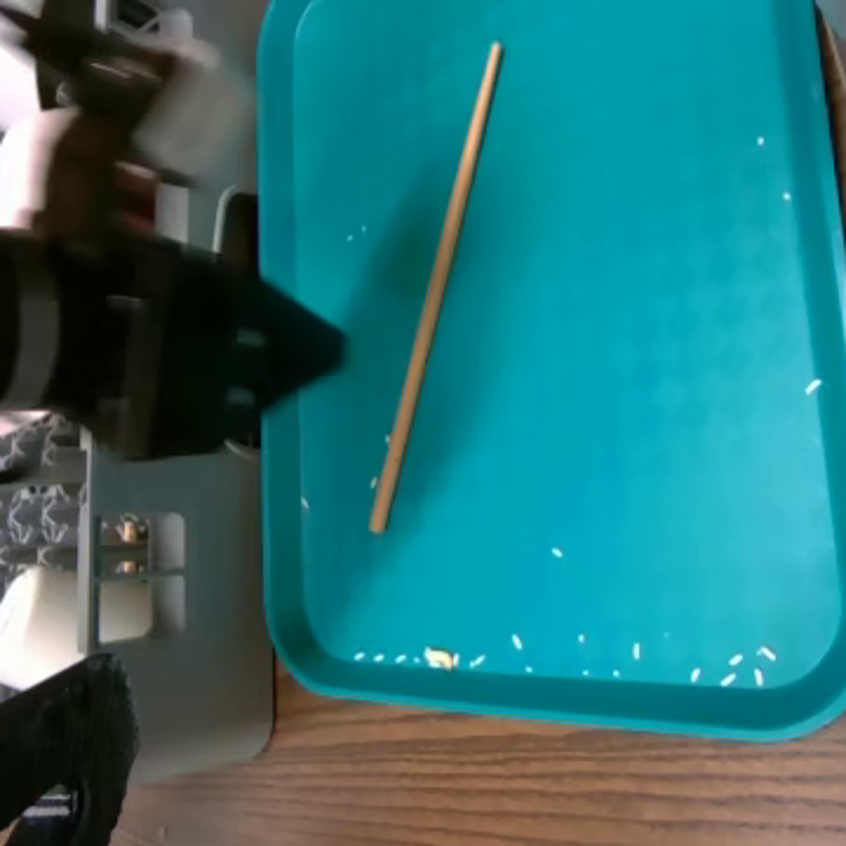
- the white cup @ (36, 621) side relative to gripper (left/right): left
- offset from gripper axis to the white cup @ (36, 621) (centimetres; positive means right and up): (-22.1, -16.8)
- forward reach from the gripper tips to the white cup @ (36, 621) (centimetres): 21.7
